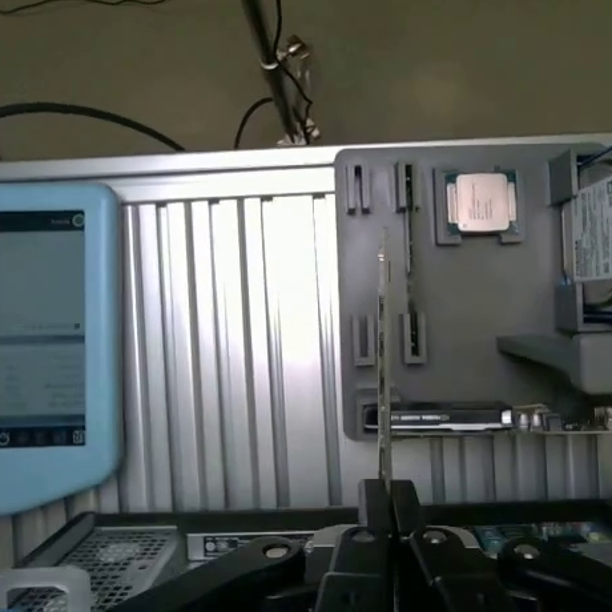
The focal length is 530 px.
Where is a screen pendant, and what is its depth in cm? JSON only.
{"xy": [8, 327], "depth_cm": 36.2}
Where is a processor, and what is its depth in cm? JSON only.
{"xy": [479, 201], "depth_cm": 38.0}
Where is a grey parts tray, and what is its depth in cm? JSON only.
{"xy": [464, 305], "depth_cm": 39.3}
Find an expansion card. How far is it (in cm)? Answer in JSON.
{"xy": [507, 419], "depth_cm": 31.7}
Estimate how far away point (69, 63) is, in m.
1.251
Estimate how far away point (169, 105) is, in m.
1.252
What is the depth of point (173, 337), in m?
0.394
